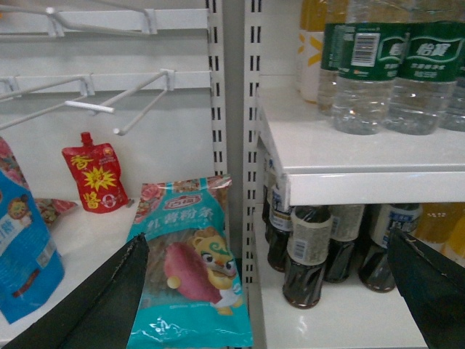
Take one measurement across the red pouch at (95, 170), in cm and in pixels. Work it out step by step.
True span ≈ 17.5 cm
Opposite edges: (81, 134), (111, 211)
Span in the image = √((111 − 81)² + (211 − 134)²) = 83 px
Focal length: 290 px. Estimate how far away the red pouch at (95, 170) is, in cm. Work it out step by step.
Distance = focal length × true span / span in the image = 290 × 17.5 / 83 = 61.1 cm
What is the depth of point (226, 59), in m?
0.583
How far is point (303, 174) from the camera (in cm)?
26.9
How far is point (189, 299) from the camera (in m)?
0.387
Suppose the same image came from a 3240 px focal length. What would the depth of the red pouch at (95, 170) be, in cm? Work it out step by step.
Distance = focal length × true span / span in the image = 3240 × 17.5 / 83 = 683.1 cm
